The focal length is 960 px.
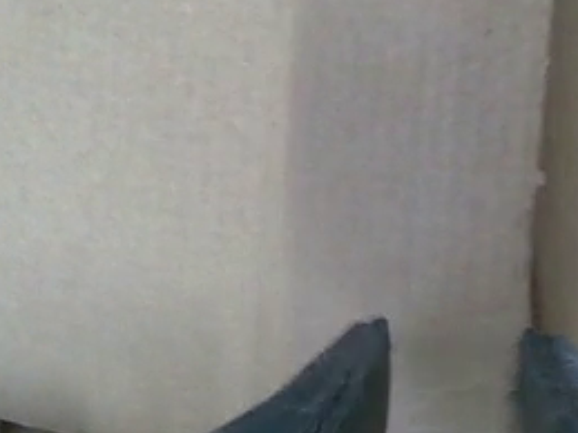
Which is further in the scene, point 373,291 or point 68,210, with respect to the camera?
point 68,210

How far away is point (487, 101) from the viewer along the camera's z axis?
0.463 ft

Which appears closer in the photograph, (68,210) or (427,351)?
(427,351)

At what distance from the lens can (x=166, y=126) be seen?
0.17 meters

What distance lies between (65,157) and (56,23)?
0.078 ft

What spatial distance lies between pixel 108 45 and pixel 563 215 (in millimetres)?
85

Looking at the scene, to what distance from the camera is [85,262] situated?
180 mm

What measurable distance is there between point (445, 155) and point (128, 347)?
0.07 meters

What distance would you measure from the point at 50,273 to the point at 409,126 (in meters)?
0.07

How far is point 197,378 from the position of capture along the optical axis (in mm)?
169

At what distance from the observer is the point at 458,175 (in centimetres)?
14.4

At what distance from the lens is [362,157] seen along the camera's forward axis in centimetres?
15.2

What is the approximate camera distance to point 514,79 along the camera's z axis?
0.457 feet

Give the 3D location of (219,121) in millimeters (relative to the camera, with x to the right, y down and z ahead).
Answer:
(-11, -16, 165)

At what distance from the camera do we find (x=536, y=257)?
143mm

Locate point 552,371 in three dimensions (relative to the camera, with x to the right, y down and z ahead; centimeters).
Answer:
(3.3, 1.9, 11.5)

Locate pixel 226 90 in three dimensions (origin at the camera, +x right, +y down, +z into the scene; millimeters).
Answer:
(-10, -21, 164)

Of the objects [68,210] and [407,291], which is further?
[68,210]

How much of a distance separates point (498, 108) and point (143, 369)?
7.8cm

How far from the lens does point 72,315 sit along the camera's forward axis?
18.2 centimetres

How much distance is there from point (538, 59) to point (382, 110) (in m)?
0.03
